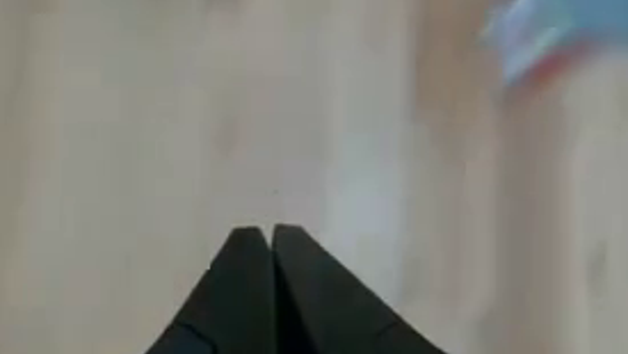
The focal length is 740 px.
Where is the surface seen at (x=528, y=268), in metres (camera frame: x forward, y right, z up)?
(0.394, 0.104, -0.045)

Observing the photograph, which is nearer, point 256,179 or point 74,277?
point 74,277

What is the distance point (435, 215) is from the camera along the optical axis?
0.39m

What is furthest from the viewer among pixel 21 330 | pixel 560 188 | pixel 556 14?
pixel 560 188

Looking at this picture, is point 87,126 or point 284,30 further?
point 284,30

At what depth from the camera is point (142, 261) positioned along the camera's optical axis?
20.7 centimetres

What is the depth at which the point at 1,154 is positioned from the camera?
0.20 metres

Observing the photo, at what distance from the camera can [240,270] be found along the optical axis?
0.09 m

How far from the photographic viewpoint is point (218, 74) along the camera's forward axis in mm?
370

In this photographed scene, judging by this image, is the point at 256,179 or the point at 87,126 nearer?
the point at 87,126

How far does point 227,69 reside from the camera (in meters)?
0.37

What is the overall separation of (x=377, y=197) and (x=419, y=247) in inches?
1.24

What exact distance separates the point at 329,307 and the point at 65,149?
0.15 m

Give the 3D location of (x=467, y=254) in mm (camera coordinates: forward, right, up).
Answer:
(387, 73, -38)

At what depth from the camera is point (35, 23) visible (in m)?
0.21

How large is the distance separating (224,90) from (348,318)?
0.30 meters

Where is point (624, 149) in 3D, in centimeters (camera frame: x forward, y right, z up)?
(41.7, 15.9, 1.5)

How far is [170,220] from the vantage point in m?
0.21

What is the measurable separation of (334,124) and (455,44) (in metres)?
0.08

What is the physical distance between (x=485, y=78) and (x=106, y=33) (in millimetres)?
242

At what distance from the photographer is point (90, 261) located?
204 millimetres

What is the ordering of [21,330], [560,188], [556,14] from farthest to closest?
[560,188] → [556,14] → [21,330]

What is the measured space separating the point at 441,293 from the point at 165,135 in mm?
208
